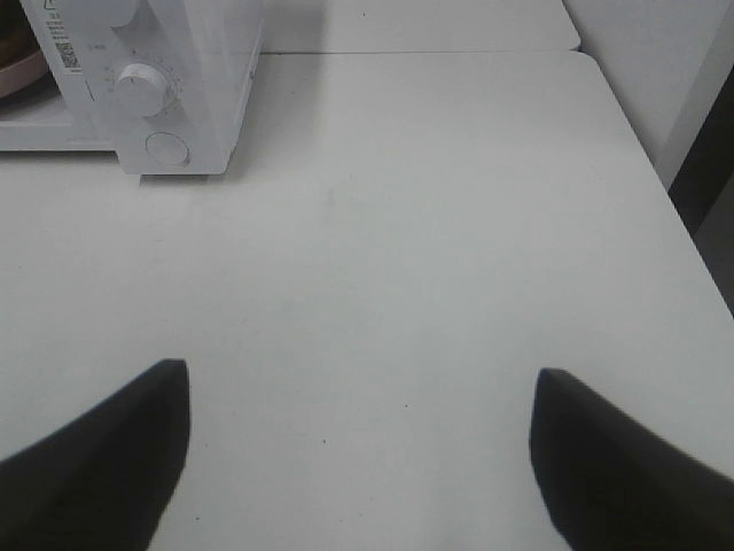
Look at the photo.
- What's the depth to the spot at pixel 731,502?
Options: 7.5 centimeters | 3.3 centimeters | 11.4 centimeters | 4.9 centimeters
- 7.5 centimeters
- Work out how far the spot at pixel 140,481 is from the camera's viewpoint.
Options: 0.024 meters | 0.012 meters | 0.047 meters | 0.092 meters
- 0.092 meters
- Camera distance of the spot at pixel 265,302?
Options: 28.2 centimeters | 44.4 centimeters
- 44.4 centimeters
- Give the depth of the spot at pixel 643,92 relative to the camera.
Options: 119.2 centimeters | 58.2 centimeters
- 58.2 centimeters
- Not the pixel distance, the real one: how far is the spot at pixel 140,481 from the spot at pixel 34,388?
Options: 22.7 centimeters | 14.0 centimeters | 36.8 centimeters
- 36.8 centimeters
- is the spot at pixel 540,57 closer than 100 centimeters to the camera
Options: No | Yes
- Yes
